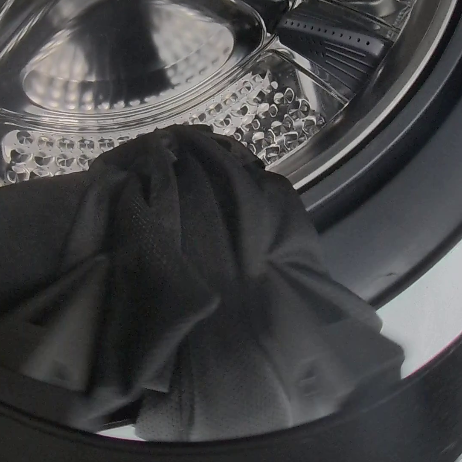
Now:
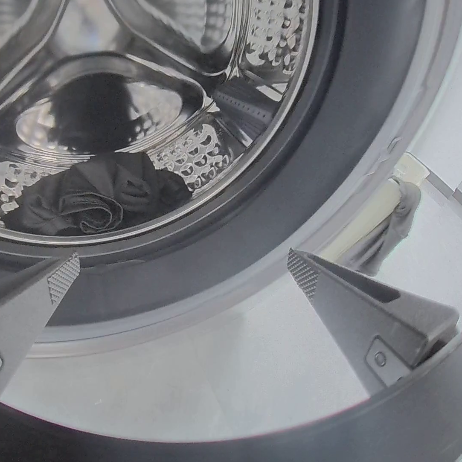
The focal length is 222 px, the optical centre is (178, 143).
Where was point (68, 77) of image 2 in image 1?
[87, 0]
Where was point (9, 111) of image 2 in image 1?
[12, 61]
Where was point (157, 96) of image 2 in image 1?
[204, 26]
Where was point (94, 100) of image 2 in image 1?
[124, 34]
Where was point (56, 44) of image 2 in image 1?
out of view
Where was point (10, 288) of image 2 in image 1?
on the gripper
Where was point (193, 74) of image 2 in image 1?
out of view
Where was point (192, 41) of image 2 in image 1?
out of view
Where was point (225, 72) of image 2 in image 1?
out of view
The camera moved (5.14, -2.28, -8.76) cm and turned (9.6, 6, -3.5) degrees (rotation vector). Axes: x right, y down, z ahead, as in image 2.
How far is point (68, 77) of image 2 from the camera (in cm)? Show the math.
Match in image 1: (87, 0)
Lens distortion: too large to triangulate
Depth by eye: about 29.3 cm
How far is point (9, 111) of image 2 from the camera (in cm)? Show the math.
Match in image 1: (12, 61)
Lens distortion: too large to triangulate
Depth by eye: about 29.2 cm
